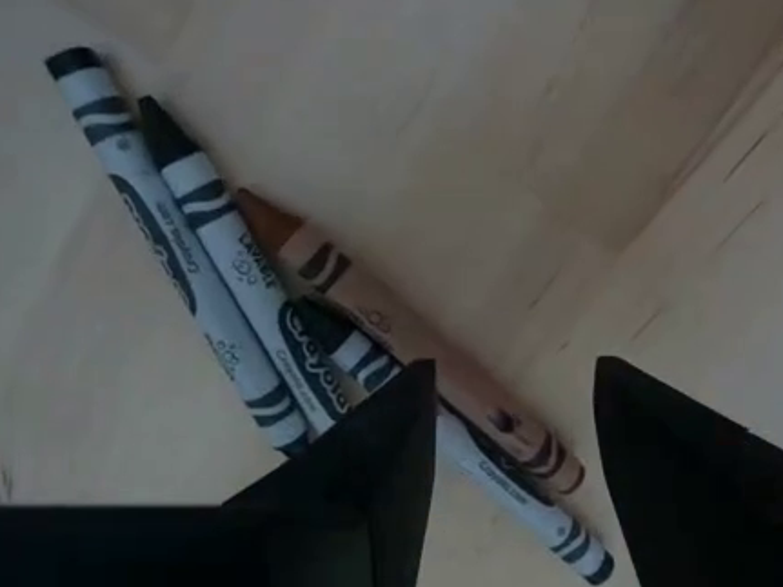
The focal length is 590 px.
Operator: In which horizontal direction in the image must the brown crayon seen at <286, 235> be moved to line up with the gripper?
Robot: right
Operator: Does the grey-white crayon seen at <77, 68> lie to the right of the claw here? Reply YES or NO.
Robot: NO
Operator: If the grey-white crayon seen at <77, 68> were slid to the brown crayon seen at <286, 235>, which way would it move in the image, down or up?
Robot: down
